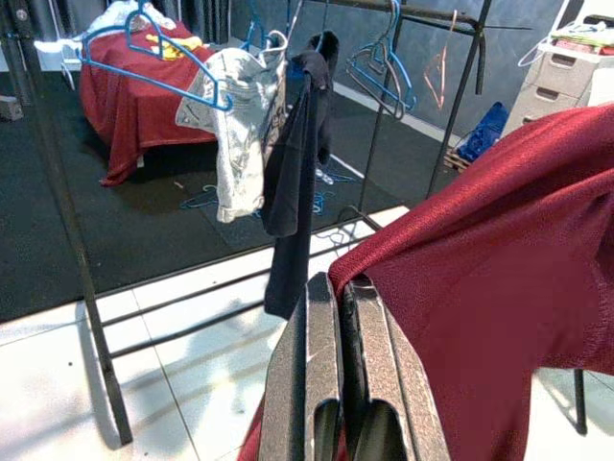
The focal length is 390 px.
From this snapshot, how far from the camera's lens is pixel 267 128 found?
706mm

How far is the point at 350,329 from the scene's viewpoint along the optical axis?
0.271 feet

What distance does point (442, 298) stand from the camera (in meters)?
0.121

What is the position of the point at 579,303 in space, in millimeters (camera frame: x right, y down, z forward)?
(115, 32, 162)

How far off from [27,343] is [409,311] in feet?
4.099

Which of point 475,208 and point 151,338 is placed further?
point 151,338

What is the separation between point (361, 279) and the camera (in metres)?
0.095

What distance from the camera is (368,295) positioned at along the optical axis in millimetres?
88

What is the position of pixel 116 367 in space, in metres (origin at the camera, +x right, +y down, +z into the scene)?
(-0.509, 0.366, 1.016)

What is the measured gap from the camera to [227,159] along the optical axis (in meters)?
0.668

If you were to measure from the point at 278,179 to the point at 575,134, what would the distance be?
2.136ft

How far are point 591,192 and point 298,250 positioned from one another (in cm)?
74.4

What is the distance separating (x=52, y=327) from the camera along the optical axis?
3.583ft

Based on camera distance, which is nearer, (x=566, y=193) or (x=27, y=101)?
(x=566, y=193)

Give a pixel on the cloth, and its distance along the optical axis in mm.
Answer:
(498, 259), 129 mm

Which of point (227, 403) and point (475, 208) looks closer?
point (475, 208)

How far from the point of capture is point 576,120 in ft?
0.413

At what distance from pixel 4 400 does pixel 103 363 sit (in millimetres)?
283
